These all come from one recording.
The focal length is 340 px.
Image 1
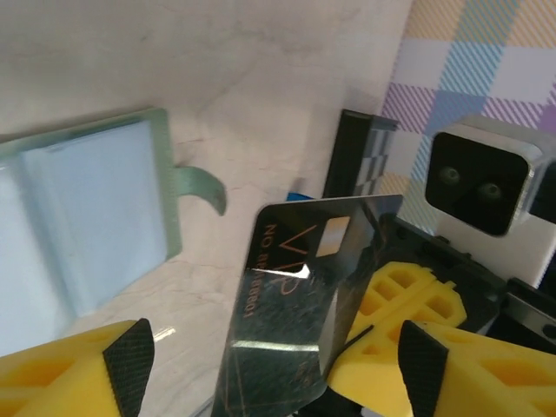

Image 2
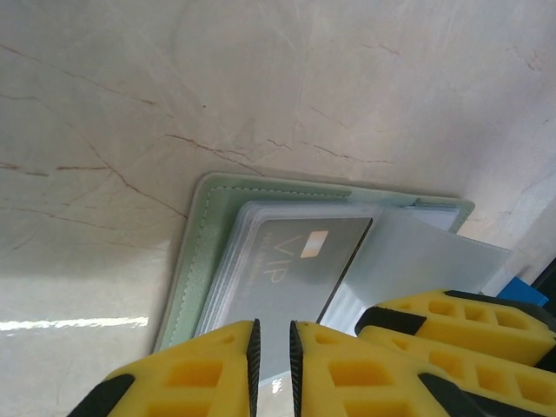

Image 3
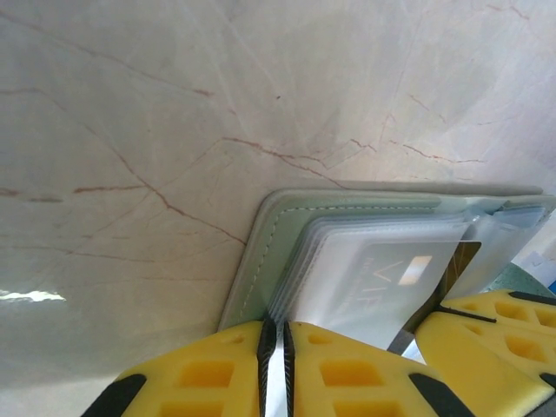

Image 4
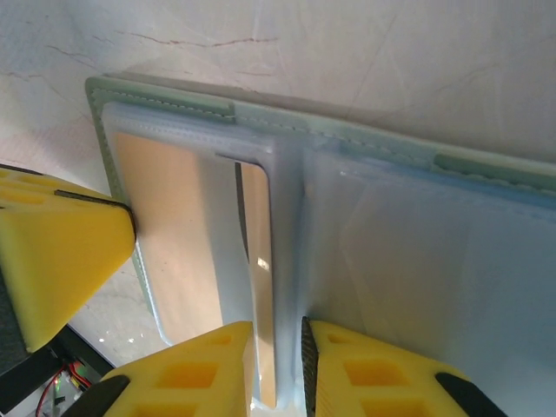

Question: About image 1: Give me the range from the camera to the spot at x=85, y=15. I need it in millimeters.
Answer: roughly 150 millimeters

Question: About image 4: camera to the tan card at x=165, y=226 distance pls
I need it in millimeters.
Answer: roughly 101 millimeters

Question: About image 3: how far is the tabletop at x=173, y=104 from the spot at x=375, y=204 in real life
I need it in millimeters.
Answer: roughly 56 millimeters

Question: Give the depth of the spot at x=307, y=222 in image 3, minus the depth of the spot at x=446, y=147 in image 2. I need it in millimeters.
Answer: -72 millimeters

